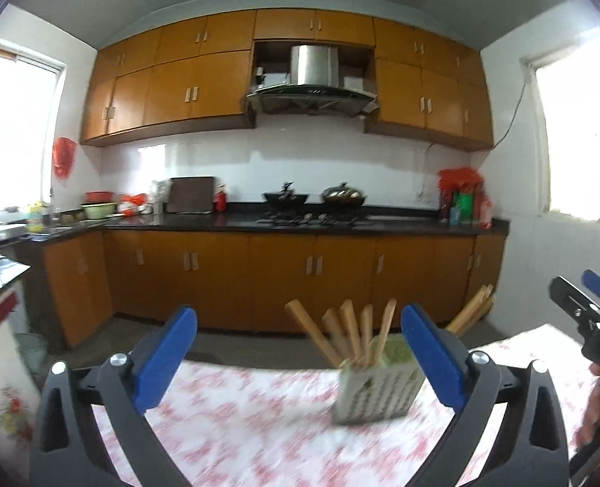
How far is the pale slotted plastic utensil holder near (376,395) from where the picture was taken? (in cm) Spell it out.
thirty centimetres
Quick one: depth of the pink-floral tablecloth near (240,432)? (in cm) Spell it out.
twenty-nine centimetres
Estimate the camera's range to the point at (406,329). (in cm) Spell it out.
eleven centimetres
